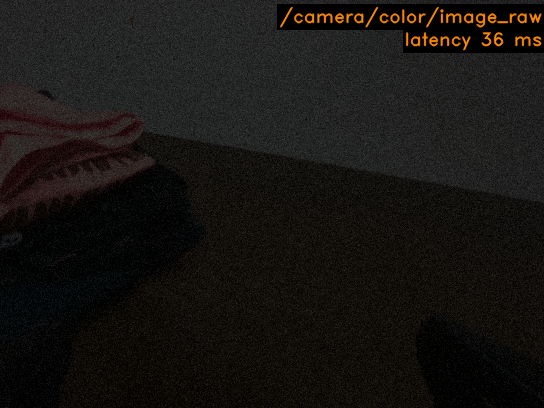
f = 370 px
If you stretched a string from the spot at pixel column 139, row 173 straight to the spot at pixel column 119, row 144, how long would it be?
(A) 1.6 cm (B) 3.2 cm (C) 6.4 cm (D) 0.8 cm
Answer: (B) 3.2 cm
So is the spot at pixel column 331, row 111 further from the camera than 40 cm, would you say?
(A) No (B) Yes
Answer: (B) Yes
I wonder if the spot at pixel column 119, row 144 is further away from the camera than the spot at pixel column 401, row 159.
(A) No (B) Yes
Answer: (A) No
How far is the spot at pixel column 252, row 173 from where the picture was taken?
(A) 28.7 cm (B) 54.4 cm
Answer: (B) 54.4 cm
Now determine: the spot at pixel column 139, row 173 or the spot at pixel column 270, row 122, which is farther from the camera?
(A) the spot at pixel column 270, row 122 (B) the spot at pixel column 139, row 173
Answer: (A) the spot at pixel column 270, row 122
